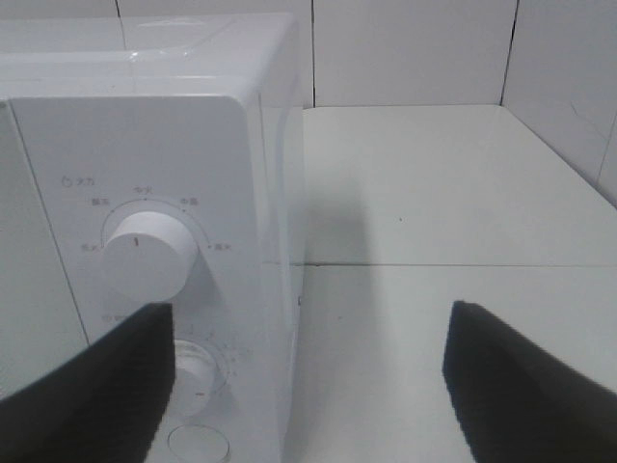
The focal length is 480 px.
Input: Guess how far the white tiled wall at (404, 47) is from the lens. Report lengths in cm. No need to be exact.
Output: The white tiled wall at (404, 47) sits about 94 cm away.
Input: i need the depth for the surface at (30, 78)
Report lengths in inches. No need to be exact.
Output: The surface at (30, 78) sits about 8 in away.
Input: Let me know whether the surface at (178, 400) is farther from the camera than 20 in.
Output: no
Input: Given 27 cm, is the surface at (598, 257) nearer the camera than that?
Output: no
